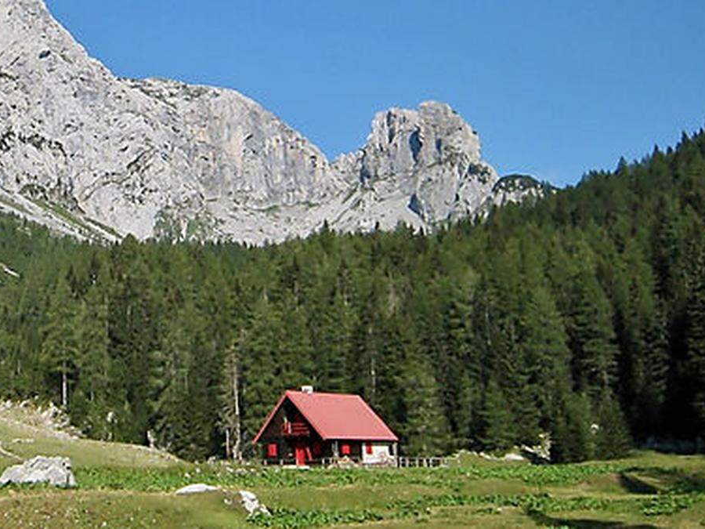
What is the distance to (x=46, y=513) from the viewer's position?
30196 mm

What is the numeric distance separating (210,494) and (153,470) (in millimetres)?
20100

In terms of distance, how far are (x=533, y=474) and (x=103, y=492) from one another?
3412 cm

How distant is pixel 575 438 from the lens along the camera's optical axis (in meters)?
78.9

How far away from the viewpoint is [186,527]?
105 ft

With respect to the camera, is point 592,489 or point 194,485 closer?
point 194,485

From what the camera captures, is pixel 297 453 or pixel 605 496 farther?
pixel 297 453

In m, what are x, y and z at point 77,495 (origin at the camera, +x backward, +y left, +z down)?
(-33.73, 11.04, 9.29)

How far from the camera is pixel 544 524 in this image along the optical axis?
112 feet

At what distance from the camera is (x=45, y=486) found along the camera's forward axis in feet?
127

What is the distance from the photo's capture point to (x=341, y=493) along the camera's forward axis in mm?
45173

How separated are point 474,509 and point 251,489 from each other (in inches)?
474

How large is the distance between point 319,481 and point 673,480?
2303cm

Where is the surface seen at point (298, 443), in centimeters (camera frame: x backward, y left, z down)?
(-7598, 489, 1599)

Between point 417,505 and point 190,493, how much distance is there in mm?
11876

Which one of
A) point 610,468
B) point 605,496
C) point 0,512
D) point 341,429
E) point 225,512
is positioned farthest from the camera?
point 341,429

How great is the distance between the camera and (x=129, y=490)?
39697mm

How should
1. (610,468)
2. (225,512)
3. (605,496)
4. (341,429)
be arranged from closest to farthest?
(225,512) → (605,496) → (610,468) → (341,429)

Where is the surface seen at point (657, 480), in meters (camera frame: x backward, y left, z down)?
(-55.20, -19.45, 13.75)

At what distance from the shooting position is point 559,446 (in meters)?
79.7

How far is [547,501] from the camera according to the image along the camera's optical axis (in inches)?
1743

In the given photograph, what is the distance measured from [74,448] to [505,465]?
38.9 meters

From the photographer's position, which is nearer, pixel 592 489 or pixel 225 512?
pixel 225 512
